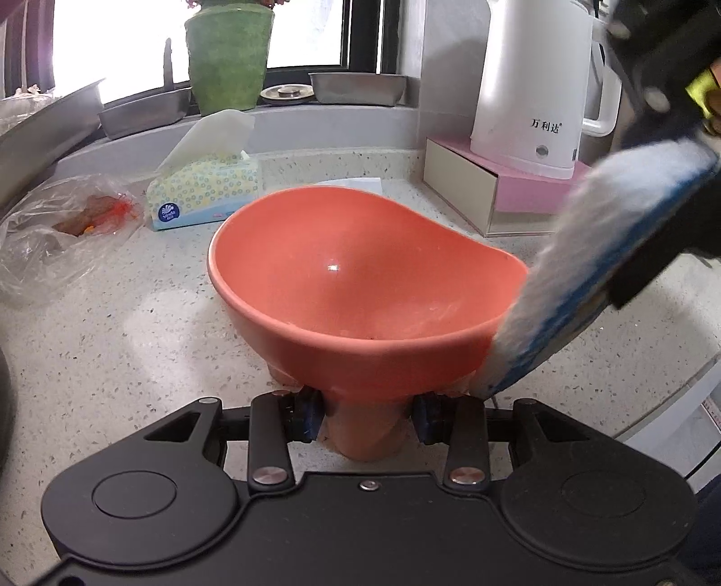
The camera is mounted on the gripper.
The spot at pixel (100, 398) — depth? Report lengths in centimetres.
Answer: About 14.6 cm.
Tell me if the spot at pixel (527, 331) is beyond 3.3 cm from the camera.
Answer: Yep.
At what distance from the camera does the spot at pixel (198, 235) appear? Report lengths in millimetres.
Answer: About 300 mm.
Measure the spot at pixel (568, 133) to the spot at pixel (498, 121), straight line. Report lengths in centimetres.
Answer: About 8.1 cm.
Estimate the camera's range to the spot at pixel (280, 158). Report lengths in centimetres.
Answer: About 39.8 cm.
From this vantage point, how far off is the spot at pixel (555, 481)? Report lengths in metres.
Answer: About 0.052 m.
